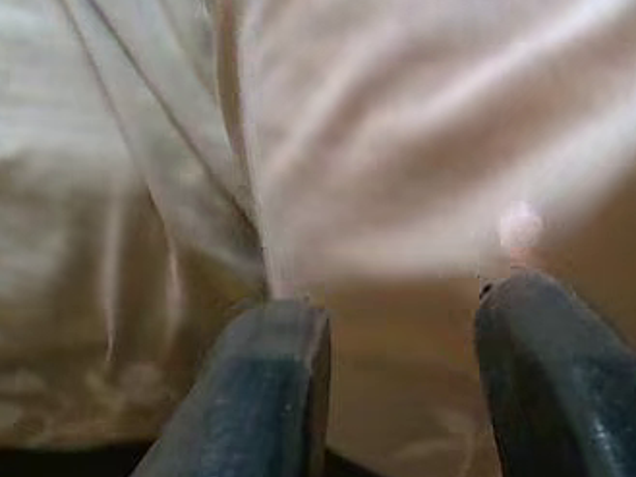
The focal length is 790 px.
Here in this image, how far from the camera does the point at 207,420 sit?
66 millimetres

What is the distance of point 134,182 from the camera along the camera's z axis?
1.128ft

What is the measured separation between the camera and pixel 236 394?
68 millimetres

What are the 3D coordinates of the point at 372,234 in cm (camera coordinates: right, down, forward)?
(1.5, -0.1, 21.3)

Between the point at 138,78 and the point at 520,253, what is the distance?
207 mm

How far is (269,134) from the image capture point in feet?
0.744

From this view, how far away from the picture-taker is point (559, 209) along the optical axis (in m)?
0.190

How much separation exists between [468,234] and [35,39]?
0.236 meters

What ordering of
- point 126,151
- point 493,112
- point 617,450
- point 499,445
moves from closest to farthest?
point 617,450, point 499,445, point 493,112, point 126,151

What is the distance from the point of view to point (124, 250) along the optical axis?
35.8 cm

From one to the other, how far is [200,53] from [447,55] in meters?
0.162

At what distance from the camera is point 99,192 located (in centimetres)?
34.7

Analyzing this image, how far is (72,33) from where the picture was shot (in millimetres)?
350

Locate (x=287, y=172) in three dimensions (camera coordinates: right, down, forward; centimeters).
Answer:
(-0.9, -1.9, 23.1)

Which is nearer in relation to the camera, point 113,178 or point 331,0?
point 331,0

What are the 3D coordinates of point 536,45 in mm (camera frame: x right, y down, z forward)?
(55, -49, 193)

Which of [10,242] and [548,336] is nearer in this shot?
[548,336]

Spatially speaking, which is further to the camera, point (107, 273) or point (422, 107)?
point (107, 273)

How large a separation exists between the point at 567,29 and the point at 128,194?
214 millimetres

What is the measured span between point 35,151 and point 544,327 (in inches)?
12.13

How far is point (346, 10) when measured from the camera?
0.209 m

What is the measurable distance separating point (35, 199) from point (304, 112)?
182 mm

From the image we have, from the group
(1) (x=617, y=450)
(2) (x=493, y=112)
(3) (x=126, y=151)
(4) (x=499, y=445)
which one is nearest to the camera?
(1) (x=617, y=450)
